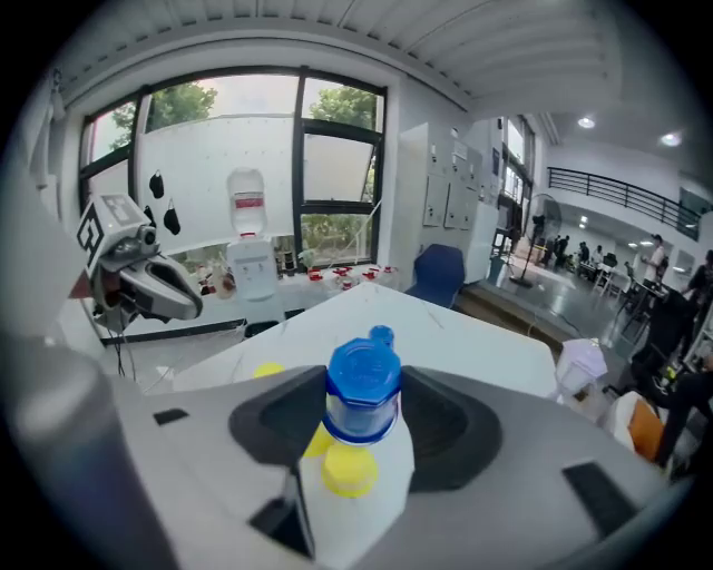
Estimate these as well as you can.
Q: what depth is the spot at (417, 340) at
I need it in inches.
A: about 15.9 inches
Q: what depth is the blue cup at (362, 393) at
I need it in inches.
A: about 3.5 inches
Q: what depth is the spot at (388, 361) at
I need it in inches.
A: about 4.0 inches
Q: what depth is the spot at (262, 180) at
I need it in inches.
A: about 38.1 inches
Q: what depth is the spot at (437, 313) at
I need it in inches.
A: about 20.3 inches
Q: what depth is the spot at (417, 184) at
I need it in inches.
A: about 51.4 inches
